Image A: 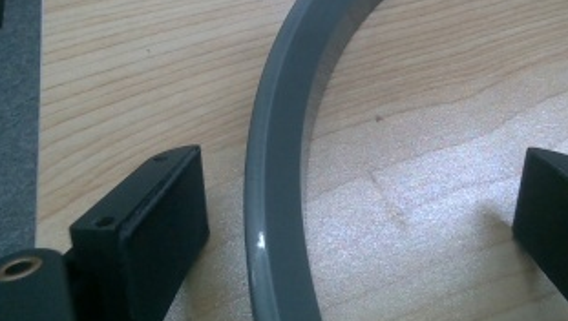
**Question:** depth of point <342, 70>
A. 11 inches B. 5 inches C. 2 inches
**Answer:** B. 5 inches

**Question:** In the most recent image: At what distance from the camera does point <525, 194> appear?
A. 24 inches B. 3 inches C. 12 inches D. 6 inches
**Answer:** B. 3 inches

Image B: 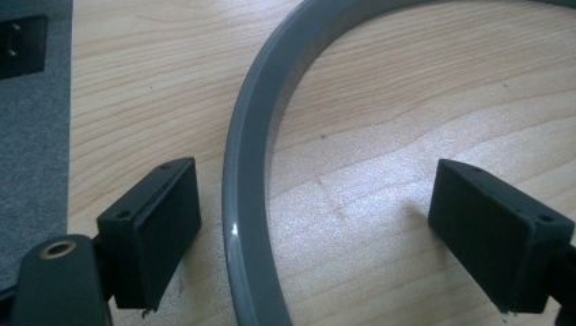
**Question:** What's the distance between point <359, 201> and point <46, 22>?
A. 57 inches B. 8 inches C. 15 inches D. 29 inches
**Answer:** A. 57 inches

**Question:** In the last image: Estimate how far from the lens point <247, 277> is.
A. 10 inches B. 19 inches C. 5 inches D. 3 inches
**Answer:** D. 3 inches

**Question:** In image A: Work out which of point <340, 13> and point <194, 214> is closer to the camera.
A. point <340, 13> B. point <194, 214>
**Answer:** B. point <194, 214>

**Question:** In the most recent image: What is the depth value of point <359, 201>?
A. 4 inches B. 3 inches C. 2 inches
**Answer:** A. 4 inches

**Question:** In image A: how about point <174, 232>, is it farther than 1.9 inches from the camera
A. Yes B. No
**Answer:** A. Yes

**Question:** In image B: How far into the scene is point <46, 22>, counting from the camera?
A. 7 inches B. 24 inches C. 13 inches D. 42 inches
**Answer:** D. 42 inches

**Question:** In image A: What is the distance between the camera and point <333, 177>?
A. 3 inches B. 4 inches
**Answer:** B. 4 inches

